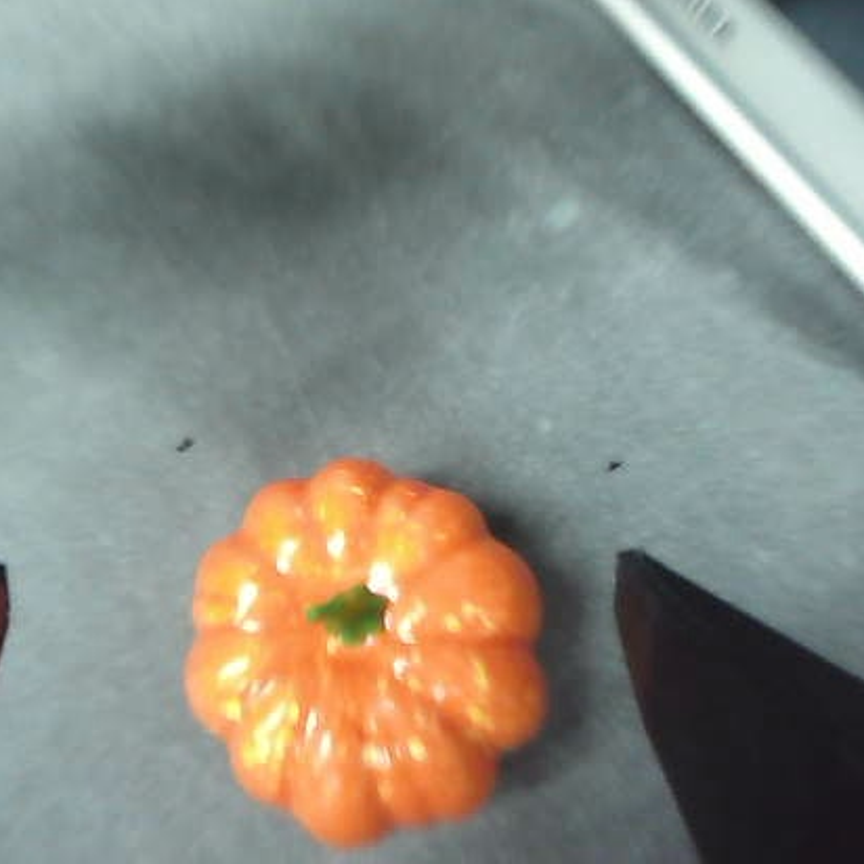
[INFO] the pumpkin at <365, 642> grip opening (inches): 3
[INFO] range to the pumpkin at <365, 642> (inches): 8
